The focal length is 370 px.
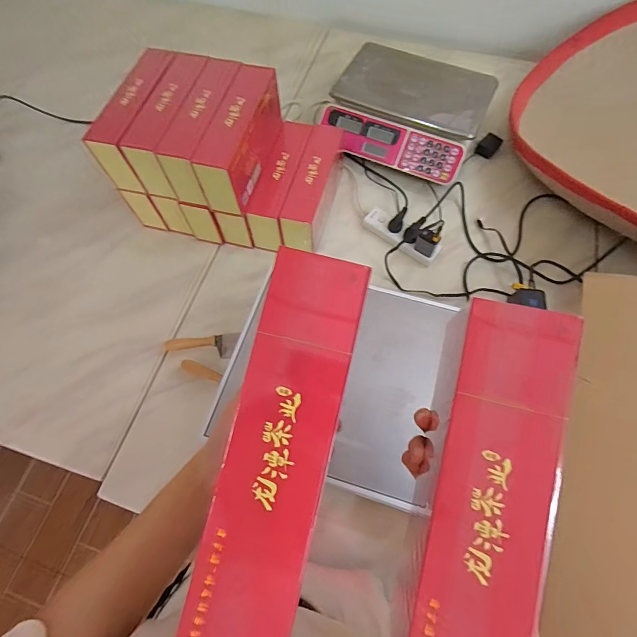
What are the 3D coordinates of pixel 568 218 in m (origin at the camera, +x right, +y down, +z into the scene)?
(0.558, -0.223, 0.826)

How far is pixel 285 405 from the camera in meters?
0.243

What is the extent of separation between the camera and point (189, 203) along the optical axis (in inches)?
29.08

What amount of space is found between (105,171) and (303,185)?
1.268 feet

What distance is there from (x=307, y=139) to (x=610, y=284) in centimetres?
61.3

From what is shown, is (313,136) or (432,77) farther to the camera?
(432,77)

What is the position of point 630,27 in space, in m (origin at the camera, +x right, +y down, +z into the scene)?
(0.778, -0.725, 0.921)

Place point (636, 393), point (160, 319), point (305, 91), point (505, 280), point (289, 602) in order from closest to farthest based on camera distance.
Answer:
point (289, 602), point (636, 393), point (505, 280), point (160, 319), point (305, 91)

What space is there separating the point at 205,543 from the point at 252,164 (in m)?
0.642

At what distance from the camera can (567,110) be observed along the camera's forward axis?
107.3cm

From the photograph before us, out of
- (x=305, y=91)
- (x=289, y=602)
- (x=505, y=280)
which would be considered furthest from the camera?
(x=305, y=91)

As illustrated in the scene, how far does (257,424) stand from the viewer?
0.790 ft

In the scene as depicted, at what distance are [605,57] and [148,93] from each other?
1.144 m

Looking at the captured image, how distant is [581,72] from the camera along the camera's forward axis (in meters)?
1.009

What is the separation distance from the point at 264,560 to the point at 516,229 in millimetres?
836

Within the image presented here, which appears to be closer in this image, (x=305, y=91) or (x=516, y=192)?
(x=516, y=192)

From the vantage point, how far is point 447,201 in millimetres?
849

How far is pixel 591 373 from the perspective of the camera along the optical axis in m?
0.523

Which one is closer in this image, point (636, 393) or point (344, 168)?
point (636, 393)

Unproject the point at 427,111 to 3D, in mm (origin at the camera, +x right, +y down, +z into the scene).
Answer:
(252, -479, 855)

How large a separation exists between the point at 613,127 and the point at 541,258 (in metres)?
0.642

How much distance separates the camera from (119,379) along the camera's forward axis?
717mm

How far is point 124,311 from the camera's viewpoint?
0.863m
